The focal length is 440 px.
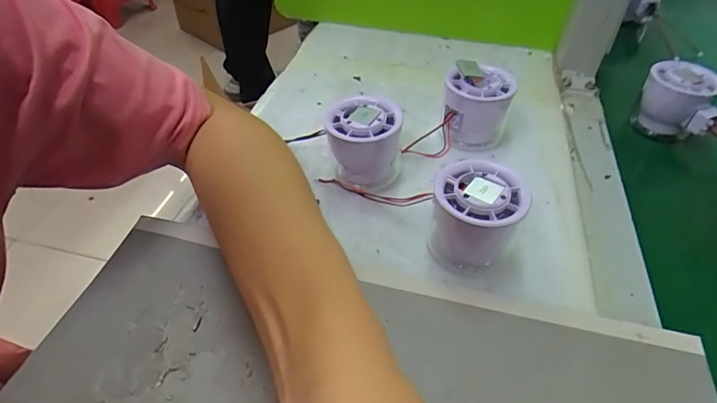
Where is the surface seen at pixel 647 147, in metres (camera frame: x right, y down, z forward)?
(0.288, -0.054, 0.437)

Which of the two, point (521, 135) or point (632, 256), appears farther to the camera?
point (521, 135)

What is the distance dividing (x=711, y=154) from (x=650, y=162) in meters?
0.055

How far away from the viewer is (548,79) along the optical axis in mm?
492

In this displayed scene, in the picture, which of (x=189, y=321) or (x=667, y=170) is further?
(x=667, y=170)

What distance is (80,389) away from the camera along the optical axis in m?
0.237

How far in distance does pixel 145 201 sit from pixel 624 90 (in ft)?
4.424

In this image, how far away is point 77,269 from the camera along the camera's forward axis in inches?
48.84

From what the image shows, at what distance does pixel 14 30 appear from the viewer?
0.668 ft

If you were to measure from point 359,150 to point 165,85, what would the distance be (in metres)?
0.134

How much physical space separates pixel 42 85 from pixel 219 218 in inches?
4.33

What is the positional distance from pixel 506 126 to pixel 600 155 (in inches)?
3.23

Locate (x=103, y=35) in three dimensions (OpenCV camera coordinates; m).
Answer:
(-0.143, -0.093, 0.245)

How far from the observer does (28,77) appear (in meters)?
0.213

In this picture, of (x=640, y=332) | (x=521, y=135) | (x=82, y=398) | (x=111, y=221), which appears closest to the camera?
(x=82, y=398)

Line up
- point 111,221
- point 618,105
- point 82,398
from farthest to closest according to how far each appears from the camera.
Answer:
point 111,221 → point 618,105 → point 82,398

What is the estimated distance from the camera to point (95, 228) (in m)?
1.438

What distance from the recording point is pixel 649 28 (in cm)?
64.4

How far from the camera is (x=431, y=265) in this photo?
29.4 cm

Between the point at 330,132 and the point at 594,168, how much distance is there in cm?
22.8

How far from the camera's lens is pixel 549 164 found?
368mm

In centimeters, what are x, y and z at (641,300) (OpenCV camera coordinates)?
(18.4, 6.5, 28.6)

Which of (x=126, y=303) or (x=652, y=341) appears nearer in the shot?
(x=652, y=341)
